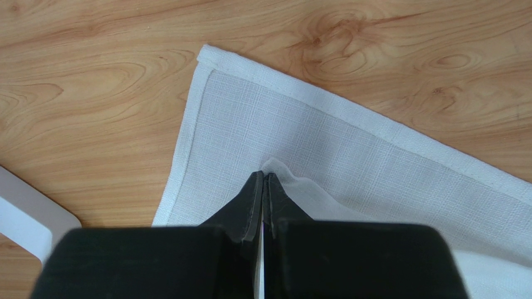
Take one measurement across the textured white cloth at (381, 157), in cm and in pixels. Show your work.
Real size ≈ 17.2 cm
Edges: (179, 135), (502, 171)
Apparent size = sqrt((502 - 179)^2 + (171 - 135)^2) = 325 px
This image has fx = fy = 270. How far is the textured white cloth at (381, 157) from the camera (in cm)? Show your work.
Depth = focal length * real size / apparent size = 270 * 17.2 / 325 = 14.3 cm
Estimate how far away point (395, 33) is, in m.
0.13
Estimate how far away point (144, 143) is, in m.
0.17
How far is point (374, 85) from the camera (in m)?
0.13
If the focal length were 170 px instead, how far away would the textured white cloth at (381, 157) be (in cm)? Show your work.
Depth = focal length * real size / apparent size = 170 * 17.2 / 325 = 9.0 cm
